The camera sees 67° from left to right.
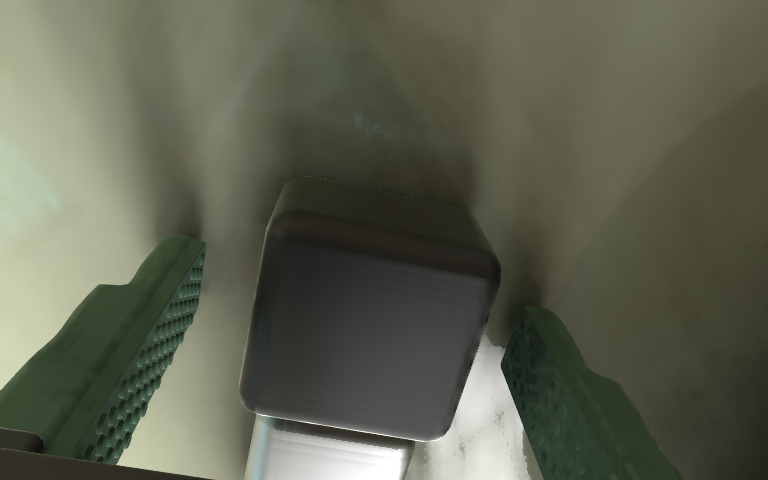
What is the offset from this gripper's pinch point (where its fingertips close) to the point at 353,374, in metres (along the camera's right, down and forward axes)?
(-0.001, 0.011, -0.028)

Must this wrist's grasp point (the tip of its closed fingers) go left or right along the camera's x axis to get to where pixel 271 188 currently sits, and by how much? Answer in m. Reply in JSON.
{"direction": "left", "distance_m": 0.022}

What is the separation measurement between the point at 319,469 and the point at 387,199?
67 mm

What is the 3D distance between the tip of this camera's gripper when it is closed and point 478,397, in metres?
0.048

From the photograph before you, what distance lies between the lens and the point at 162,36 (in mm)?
129

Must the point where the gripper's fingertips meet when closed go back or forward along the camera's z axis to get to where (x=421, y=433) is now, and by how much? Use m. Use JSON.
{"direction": "back", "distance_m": 0.021}

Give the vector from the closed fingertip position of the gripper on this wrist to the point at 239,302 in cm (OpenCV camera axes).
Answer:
(-3.3, -0.1, 0.3)

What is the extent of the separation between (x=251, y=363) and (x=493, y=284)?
0.176 ft

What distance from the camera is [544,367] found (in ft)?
0.429

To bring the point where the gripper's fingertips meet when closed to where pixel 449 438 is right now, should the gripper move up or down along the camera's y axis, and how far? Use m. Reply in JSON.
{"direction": "down", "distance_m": 0.043}

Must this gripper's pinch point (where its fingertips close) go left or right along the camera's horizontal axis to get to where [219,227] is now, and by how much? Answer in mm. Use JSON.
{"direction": "left", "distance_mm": 36}

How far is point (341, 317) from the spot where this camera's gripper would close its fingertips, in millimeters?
34

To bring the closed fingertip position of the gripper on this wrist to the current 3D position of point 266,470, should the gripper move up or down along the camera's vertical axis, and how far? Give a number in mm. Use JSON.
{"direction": "down", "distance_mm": 38}

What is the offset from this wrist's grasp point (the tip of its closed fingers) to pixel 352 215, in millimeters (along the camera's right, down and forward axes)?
(-1, -22, -33)

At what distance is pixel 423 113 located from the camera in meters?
0.138

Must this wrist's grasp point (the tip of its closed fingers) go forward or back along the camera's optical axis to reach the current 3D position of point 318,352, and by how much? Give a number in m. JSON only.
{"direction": "back", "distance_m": 0.031}

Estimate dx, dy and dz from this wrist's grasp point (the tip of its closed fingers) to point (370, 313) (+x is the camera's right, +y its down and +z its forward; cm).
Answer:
(0.3, -0.2, -3.4)

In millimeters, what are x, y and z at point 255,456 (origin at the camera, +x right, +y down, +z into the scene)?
(-31, 52, 139)

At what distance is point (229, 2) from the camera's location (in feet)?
0.417

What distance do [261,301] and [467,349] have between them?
4.4 centimetres
